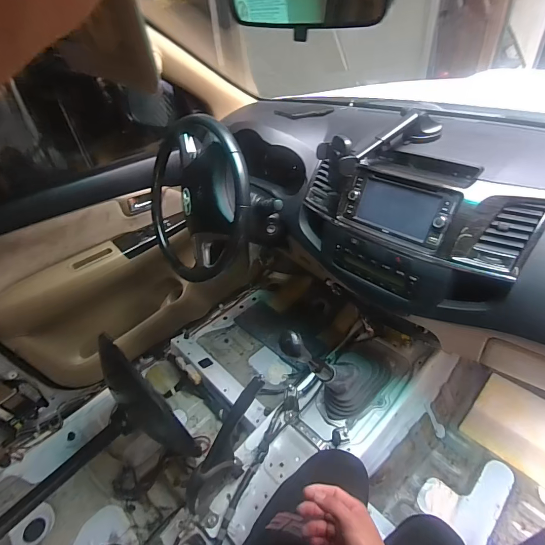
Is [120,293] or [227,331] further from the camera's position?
[227,331]

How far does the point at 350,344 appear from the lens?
40.64 inches

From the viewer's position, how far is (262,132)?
786 millimetres

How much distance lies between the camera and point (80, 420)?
1133 mm

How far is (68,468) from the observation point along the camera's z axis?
771 mm

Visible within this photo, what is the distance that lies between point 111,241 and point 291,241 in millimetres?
565

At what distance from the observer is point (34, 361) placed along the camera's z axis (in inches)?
41.22

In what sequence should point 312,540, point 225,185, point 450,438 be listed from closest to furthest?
point 312,540, point 225,185, point 450,438

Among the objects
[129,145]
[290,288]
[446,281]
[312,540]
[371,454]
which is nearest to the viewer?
[312,540]

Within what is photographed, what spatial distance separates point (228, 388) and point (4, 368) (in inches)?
25.02

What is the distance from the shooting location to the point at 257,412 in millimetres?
997

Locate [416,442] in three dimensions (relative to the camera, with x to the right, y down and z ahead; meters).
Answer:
(0.383, 0.451, 0.915)

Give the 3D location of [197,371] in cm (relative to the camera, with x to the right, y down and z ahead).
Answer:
(-24.8, 32.6, 113.4)

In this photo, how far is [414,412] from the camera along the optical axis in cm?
90.9

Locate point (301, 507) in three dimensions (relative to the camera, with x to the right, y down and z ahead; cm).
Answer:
(4.2, 34.1, 50.0)

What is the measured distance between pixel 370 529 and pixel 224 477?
0.427 metres

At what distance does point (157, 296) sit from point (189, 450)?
63.4 centimetres

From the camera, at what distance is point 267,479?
79.3cm

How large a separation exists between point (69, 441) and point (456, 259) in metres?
1.190

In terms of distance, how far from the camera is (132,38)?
386mm

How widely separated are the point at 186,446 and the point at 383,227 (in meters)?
0.676

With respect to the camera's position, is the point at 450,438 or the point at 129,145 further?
the point at 129,145

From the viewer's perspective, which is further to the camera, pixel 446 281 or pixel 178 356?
pixel 178 356
